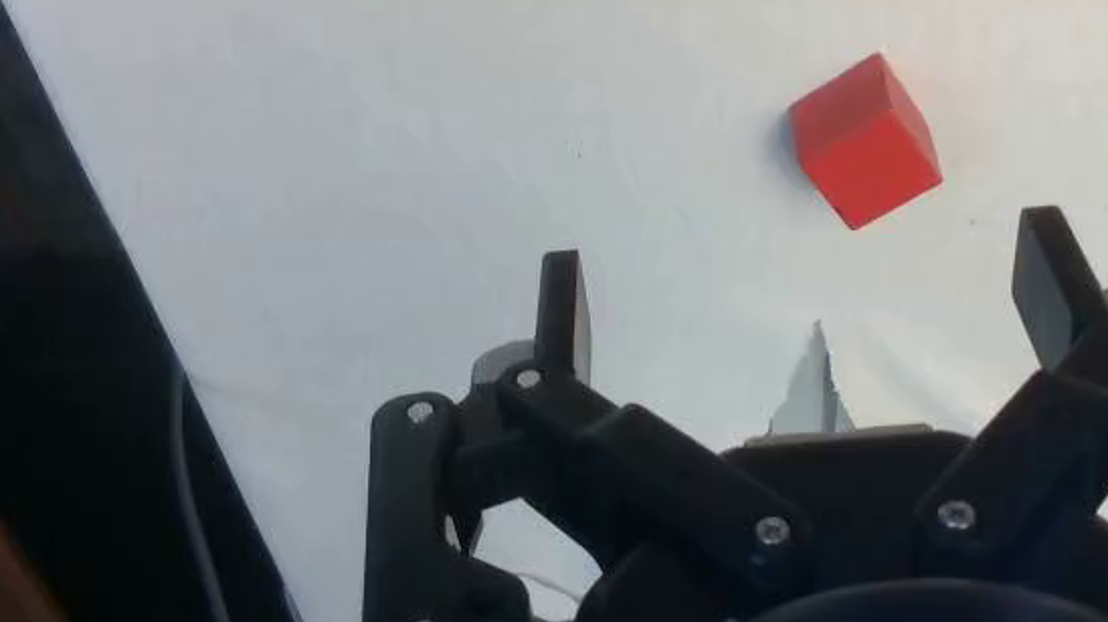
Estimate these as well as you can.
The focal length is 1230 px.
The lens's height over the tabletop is 52.5 cm.
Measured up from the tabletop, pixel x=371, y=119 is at 0.0 cm.
